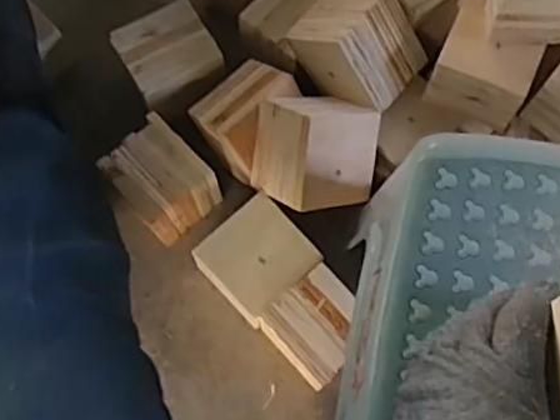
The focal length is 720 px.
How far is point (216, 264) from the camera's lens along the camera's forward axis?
2.359ft

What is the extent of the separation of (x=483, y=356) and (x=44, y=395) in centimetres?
22.4

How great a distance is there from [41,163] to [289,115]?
244mm

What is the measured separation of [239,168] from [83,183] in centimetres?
15.9

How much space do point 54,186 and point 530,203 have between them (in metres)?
0.453

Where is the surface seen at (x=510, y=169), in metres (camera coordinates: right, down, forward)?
(0.164, -0.029, 0.502)

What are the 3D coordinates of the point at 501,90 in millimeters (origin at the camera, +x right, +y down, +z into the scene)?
(215, -116, 687)

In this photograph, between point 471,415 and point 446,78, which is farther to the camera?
point 446,78

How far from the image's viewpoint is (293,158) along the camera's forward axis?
697 millimetres

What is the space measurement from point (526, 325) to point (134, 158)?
474 millimetres

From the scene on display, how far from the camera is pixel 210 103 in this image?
0.787m

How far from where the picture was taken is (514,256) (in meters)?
0.483

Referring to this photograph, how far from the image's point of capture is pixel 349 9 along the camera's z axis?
0.719 m

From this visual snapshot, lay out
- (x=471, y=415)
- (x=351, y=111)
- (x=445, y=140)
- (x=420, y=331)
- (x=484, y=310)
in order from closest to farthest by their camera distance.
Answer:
(x=471, y=415) < (x=484, y=310) < (x=420, y=331) < (x=445, y=140) < (x=351, y=111)

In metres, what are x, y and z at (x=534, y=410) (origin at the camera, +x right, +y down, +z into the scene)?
(0.132, 0.104, 0.365)

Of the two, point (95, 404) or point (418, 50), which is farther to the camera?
point (418, 50)

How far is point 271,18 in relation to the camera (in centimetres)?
79.2

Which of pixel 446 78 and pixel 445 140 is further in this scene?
pixel 446 78

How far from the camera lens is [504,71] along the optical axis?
688 mm

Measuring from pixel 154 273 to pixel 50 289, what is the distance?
365 millimetres

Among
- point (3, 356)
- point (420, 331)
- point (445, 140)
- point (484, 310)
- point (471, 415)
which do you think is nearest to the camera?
point (3, 356)

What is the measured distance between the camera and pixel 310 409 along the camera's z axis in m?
0.754

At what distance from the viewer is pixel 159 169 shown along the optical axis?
746mm
